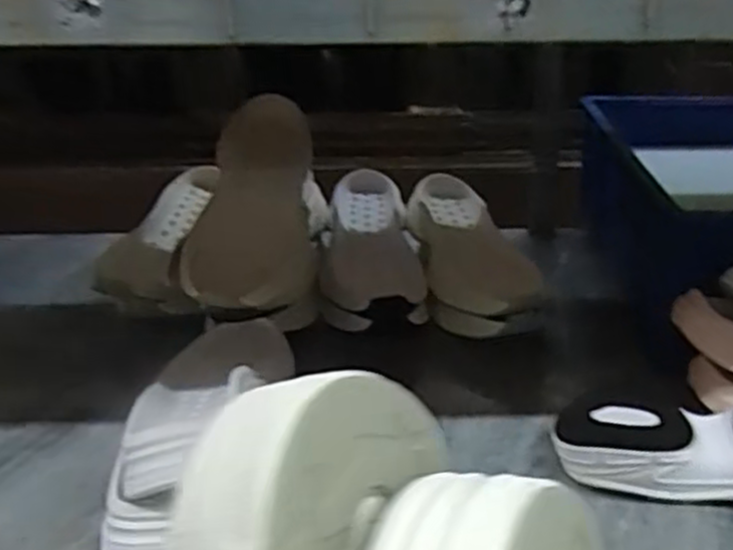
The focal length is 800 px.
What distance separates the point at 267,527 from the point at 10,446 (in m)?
0.60

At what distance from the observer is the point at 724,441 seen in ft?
1.92

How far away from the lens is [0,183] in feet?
6.54

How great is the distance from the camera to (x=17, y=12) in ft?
1.31

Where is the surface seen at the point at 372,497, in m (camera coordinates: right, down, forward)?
(0.002, 0.061, 0.220)

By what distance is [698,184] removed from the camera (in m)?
1.09

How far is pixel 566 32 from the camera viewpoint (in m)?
0.38

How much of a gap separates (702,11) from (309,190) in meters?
0.62

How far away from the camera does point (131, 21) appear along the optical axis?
390 mm

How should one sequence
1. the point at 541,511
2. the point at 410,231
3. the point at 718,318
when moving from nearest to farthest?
the point at 541,511 < the point at 718,318 < the point at 410,231

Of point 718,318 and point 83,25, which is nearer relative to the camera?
point 83,25

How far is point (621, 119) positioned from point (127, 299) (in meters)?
0.71

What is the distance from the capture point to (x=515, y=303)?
2.579 feet

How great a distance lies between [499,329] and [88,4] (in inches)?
20.59

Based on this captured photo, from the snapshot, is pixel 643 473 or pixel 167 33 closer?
pixel 167 33

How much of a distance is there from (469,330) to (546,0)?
50.2cm

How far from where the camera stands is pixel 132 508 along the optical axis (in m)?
0.55

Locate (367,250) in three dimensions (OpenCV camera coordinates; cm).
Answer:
(0.3, -3.0, 97.6)

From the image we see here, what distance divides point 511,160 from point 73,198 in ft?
3.46

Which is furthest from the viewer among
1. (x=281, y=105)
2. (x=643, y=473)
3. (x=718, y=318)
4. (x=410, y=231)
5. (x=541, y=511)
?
(x=410, y=231)

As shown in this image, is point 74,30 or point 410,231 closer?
point 74,30

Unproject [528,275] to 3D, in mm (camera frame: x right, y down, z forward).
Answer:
(170, 1, 818)

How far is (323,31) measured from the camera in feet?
1.26
